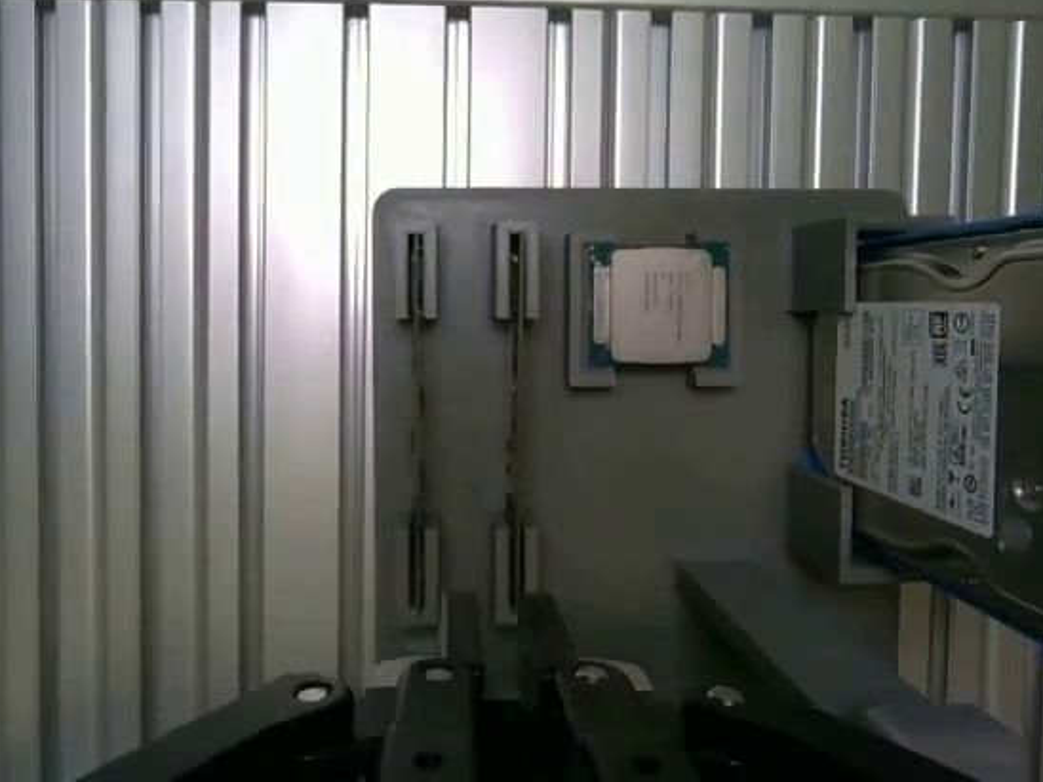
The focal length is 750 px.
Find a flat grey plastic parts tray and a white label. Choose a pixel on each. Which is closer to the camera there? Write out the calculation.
Flat grey plastic parts tray: pixel (630, 499), depth ≈ 29.0 cm
White label: pixel (920, 411), depth ≈ 22.1 cm
Compare the depths: 22.1 < 29.0
Closer: white label
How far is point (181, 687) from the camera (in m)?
0.30
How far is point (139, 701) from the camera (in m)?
0.29
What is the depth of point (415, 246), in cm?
26.1
